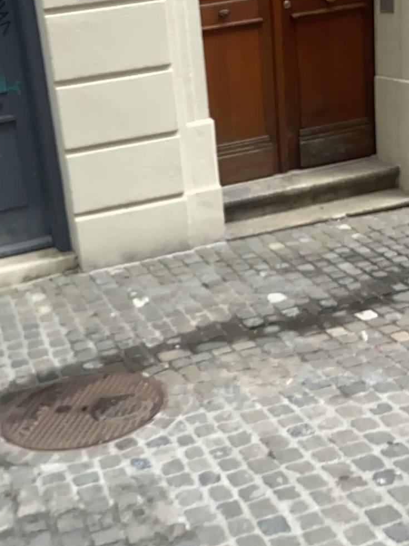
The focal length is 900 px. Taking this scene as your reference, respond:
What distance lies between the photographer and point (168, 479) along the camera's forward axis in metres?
3.08

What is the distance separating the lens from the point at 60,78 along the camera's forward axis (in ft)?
16.0

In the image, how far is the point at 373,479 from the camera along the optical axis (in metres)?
2.91

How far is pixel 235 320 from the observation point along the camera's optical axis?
4.38m

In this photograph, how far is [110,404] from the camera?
12.3 feet

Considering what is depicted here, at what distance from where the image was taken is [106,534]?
110 inches

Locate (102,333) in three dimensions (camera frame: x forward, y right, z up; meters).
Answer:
(4.44, -0.51, -0.30)

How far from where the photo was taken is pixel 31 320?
4.66 meters

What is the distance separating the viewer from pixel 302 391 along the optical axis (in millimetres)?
3599

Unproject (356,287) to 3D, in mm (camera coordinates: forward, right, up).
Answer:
(4648, 780, -74)

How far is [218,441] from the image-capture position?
10.8 feet
